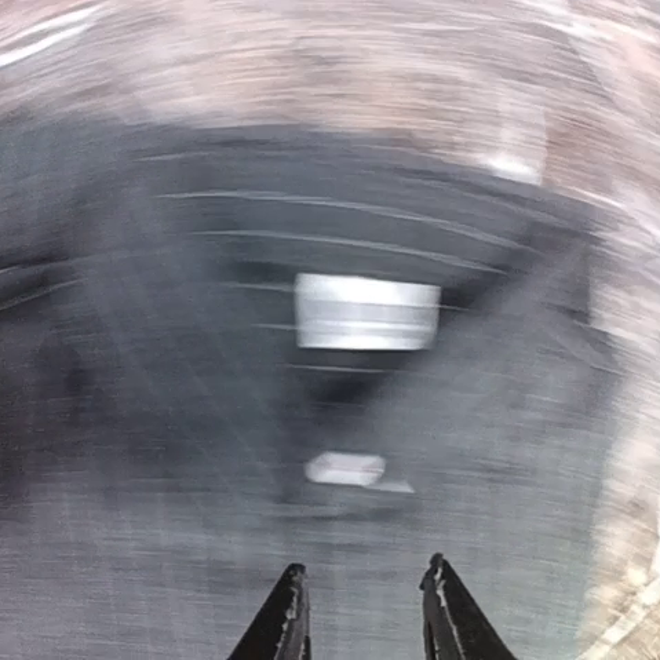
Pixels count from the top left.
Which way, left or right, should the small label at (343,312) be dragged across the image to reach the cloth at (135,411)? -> left
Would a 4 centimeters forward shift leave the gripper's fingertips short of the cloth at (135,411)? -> yep
